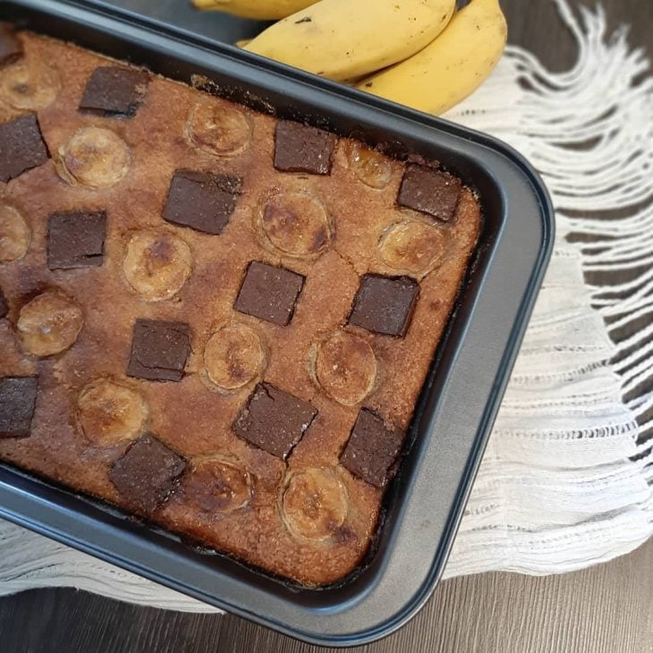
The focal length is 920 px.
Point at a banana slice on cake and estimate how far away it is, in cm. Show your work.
Location: (294, 224)
Opposite edges: (257, 211), (330, 239)
Apparent size = sqrt((330 - 257)^2 + (239 - 211)^2) = 78 px
Actual size: about 3.1 cm
Depth = focal length * actual size / apparent size = 920 * 3.1 / 78 = 36.6 cm
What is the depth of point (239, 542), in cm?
34.9
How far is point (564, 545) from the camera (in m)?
0.402
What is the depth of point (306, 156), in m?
0.359
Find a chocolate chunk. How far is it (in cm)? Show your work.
Location: (274, 419)
Opposite edges: (234, 422), (314, 418)
Apparent size = sqrt((314 - 234)^2 + (422 - 418)^2) = 80 px
Actual size: about 3.0 cm
Depth = focal length * actual size / apparent size = 920 * 3.0 / 80 = 34.5 cm
